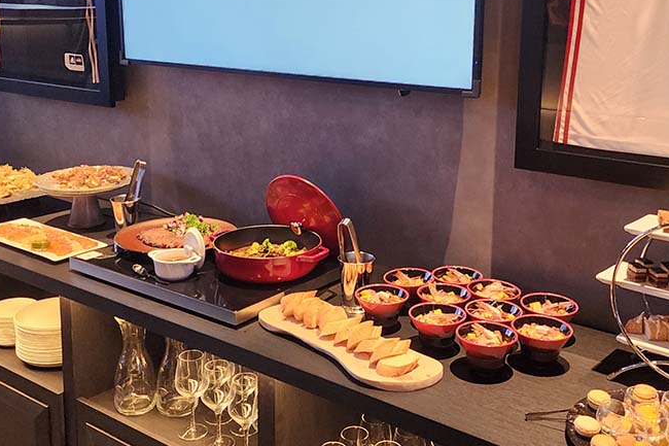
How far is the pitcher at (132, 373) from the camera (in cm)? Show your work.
Opposite edges: (135, 324), (134, 417)
Physical size ≈ 23.7 cm
Apparent size = √((135 − 134)² + (417 − 324)²) = 93 px
Focal length ≈ 820 px
Depth = focal length × physical size / apparent size = 820 × 23.7 / 93 = 209.0 cm
